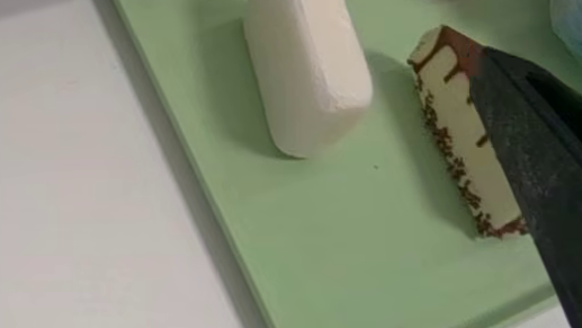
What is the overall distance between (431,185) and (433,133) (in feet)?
0.093

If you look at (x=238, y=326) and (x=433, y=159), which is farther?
(x=433, y=159)

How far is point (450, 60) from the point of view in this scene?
361mm

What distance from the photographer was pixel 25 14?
34.0 cm

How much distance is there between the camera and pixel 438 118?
1.237ft

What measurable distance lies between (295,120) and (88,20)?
11.8cm

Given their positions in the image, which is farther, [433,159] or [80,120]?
[433,159]

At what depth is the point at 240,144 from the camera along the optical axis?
13.69 inches

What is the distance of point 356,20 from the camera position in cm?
40.1

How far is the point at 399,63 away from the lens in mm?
398

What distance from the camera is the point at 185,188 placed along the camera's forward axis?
1.089ft

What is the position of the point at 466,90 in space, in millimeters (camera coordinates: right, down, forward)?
(79, -35, 356)

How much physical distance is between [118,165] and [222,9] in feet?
0.344

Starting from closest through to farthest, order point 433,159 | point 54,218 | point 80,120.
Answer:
point 54,218 < point 80,120 < point 433,159

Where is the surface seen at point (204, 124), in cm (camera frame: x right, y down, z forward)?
(-4.2, -1.9, 34.6)

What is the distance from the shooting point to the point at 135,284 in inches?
12.11

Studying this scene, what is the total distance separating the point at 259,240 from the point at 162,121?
72 millimetres

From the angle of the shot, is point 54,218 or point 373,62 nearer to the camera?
point 54,218

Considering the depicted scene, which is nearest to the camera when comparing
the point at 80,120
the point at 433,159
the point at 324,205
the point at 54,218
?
the point at 54,218

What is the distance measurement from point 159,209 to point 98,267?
0.038 metres

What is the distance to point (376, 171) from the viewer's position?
366 mm

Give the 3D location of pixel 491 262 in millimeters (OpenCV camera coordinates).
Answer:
(90, 44, 366)

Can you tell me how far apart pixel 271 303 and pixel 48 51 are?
157 mm
